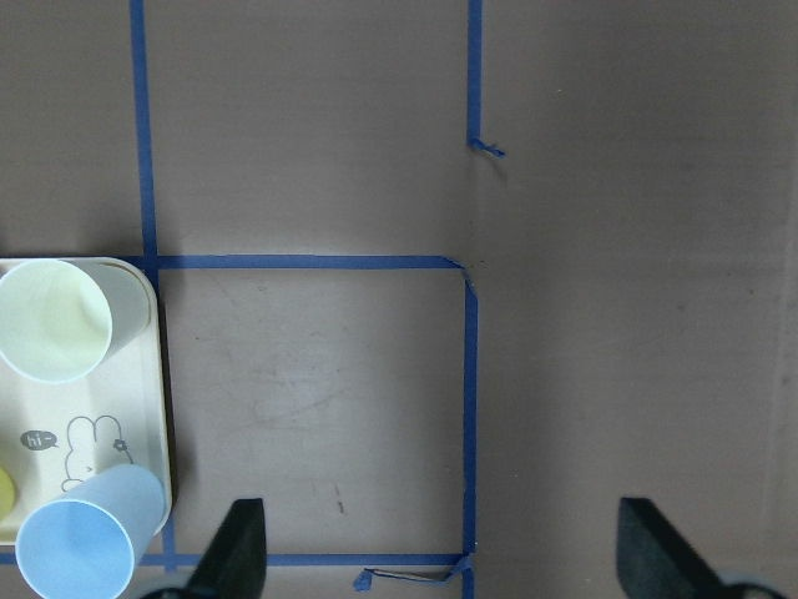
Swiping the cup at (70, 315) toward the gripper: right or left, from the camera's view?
right

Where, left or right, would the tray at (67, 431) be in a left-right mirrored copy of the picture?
right

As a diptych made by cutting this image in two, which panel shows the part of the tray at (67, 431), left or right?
left

